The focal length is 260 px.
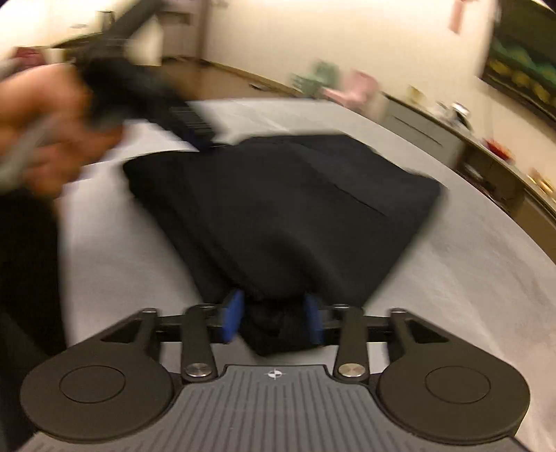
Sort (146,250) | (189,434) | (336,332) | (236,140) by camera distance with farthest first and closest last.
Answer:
(236,140)
(146,250)
(336,332)
(189,434)

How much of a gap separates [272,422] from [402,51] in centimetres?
228.3

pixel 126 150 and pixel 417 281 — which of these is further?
pixel 126 150

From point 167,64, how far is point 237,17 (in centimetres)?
149.4

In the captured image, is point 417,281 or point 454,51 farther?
point 454,51

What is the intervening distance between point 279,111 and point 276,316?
1.642ft

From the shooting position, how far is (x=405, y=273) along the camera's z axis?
212 millimetres

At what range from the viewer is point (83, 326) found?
4.98 inches

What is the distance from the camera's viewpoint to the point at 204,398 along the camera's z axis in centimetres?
4.9

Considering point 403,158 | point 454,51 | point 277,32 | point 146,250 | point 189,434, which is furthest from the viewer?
point 277,32

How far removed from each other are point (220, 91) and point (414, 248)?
277.2cm

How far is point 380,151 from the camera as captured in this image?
0.441m

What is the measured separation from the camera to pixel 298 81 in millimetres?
2156

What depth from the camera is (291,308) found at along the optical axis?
133mm

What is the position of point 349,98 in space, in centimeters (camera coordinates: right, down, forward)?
(61.0, -107.3, 184.1)

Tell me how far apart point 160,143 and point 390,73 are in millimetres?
2089

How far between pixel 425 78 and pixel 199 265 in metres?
2.093

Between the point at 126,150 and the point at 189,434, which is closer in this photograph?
the point at 189,434

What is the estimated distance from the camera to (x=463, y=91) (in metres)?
1.227

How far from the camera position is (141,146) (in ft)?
1.031

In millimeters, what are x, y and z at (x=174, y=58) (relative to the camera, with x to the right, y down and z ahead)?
(-1808, -3165, 3711)

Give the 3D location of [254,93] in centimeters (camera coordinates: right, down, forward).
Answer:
(-21.3, -151.6, 254.8)

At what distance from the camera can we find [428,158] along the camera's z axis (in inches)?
19.49
